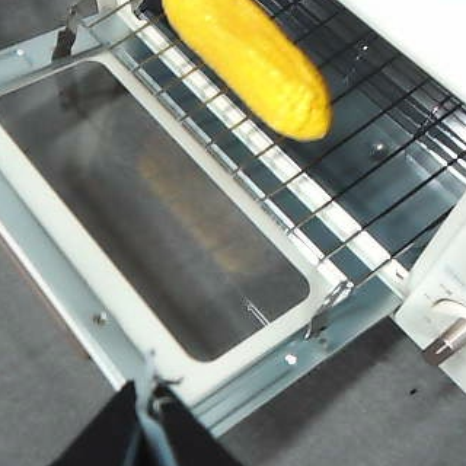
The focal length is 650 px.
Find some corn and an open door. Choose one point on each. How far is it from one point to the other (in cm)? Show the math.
Corn: pixel (245, 45), depth: about 35.2 cm
Open door: pixel (34, 236), depth: about 34.6 cm
Difference across the image: about 15.2 cm
Depth difference = 35.2 - 34.6 = 0.6 cm
Distance = sqrt(difference across the image^2 + depth difference^2) = sqrt(15.2^2 + 0.6^2) = 15.2 cm
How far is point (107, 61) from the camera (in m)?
0.453
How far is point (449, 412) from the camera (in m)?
0.381
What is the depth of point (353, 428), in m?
0.380
